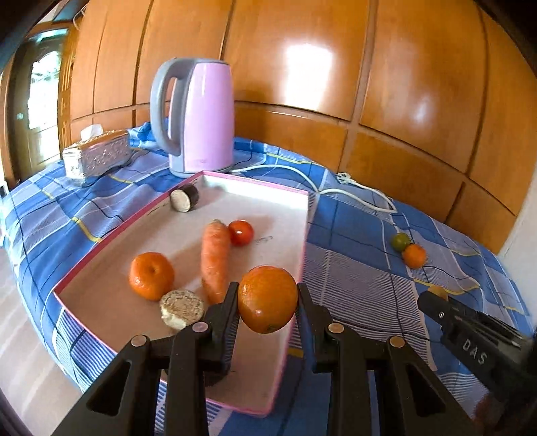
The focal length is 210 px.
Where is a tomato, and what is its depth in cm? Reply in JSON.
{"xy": [241, 231], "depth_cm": 21.9}
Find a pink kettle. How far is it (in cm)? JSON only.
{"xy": [198, 117], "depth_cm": 31.5}
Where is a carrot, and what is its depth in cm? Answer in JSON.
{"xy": [214, 254], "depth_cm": 17.9}
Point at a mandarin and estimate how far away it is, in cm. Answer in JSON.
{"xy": [152, 275], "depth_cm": 14.0}
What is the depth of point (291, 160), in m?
0.517
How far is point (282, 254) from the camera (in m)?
0.230
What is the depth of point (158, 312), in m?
0.144
